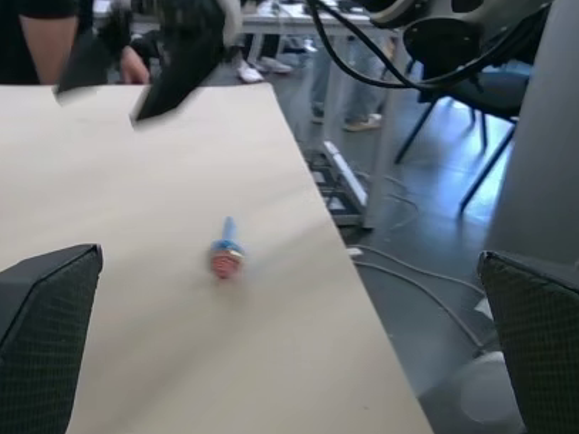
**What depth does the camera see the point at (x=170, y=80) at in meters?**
approximately 0.345 metres

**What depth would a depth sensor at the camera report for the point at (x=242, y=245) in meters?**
approximately 0.449 metres

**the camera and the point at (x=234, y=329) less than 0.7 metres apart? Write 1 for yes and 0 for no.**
1

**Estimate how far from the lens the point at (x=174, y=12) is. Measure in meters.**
approximately 0.336 metres

